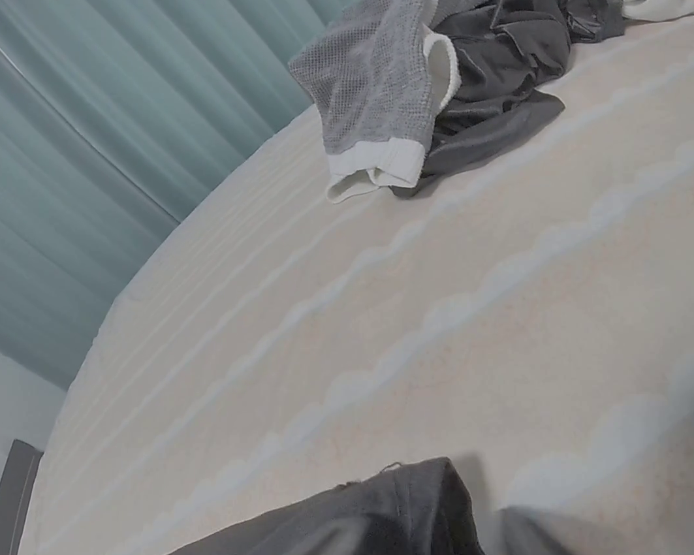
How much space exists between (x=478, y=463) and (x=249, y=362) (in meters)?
0.17

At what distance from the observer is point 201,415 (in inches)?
8.65

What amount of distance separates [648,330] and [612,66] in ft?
0.80

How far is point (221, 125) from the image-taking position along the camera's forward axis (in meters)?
1.38

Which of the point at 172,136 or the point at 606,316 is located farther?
the point at 172,136

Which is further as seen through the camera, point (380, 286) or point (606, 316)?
point (380, 286)

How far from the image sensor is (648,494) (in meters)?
0.05

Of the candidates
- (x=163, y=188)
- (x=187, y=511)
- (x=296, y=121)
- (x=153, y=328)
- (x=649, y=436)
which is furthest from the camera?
(x=163, y=188)

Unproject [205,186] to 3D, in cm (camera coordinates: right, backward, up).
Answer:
(-63.5, -151.5, 41.2)

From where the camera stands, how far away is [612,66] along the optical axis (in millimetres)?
194

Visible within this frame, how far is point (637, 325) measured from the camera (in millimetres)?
80

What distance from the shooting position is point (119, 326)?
0.80m

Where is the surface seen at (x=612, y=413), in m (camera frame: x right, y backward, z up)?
(0.073, -0.070, -0.036)

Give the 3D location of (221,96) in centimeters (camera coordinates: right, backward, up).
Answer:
(-51.7, -131.3, 72.3)

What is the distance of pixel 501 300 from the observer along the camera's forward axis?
12.1 cm

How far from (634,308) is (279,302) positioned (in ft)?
0.69

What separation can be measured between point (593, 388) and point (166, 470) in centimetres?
26.4

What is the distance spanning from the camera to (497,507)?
0.240 ft

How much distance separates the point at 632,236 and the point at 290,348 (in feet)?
0.58

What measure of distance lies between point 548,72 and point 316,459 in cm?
31.4

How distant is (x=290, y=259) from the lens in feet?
0.92

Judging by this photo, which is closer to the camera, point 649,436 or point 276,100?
point 649,436

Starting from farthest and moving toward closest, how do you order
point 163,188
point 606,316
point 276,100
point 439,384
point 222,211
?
point 163,188 > point 276,100 > point 222,211 > point 439,384 > point 606,316
